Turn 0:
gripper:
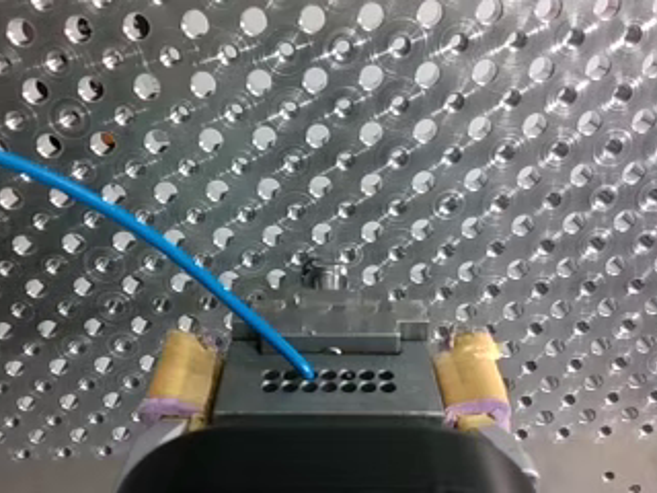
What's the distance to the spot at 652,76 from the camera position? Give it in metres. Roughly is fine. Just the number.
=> 0.22
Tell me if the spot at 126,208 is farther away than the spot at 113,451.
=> No.
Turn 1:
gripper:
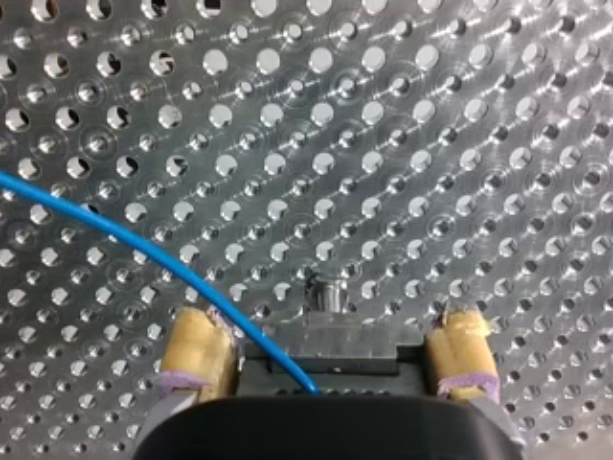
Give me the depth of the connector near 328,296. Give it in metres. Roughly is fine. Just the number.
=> 0.25
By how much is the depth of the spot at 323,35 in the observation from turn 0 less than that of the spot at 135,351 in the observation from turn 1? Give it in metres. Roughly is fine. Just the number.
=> 0.06
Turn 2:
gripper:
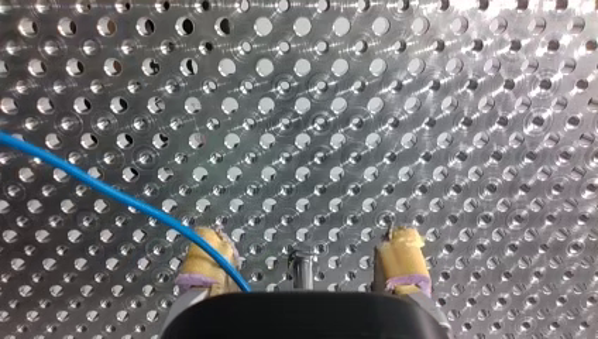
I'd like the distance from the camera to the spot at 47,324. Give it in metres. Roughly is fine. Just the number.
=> 0.28
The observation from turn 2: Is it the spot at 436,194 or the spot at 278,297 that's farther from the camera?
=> spot at 436,194
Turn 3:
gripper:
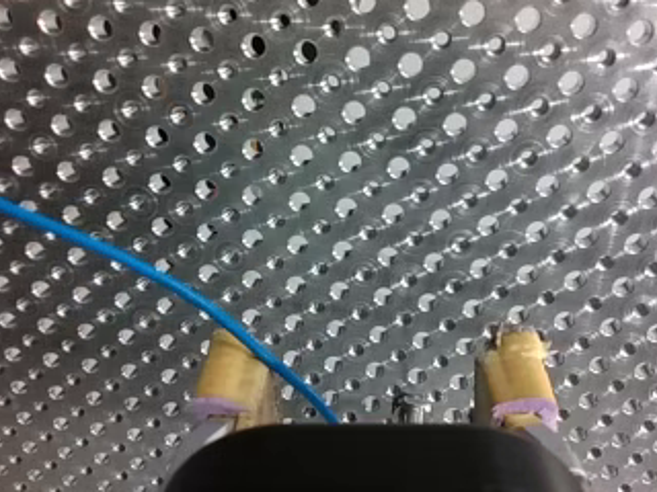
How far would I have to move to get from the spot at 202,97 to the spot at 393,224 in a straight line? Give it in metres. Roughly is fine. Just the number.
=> 0.09
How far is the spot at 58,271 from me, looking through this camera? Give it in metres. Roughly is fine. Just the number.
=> 0.30
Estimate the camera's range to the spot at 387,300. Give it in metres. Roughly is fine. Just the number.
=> 0.28
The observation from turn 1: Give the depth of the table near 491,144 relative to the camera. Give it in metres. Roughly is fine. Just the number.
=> 0.23
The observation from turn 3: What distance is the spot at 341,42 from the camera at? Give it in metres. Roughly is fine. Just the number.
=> 0.23
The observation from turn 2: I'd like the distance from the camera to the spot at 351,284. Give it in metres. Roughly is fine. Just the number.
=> 0.27
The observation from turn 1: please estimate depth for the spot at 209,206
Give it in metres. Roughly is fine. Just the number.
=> 0.24
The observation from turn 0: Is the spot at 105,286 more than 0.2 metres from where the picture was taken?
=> Yes.
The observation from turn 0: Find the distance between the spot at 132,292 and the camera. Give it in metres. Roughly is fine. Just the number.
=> 0.26
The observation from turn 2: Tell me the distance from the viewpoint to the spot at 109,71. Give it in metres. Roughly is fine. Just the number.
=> 0.23
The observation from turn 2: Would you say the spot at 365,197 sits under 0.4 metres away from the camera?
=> Yes.
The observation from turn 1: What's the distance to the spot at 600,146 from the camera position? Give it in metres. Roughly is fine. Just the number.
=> 0.23
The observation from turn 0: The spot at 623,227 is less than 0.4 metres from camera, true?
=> Yes.
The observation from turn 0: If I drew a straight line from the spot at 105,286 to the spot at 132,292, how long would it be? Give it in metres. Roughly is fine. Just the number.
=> 0.01
